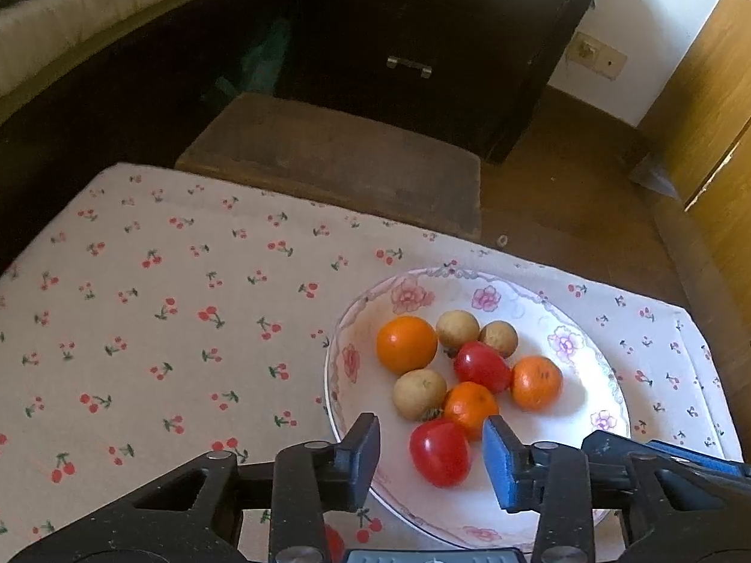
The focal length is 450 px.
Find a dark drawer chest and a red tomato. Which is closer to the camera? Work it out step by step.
Dark drawer chest: pixel (437, 28), depth ≈ 73.4 cm
Red tomato: pixel (440, 454), depth ≈ 21.4 cm
Comparison: 21.4 < 73.4
Closer to the camera: red tomato
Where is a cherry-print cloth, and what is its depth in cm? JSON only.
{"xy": [163, 323], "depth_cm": 23.2}
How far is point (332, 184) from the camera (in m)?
0.360
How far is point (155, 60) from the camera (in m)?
0.356
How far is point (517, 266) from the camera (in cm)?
36.0
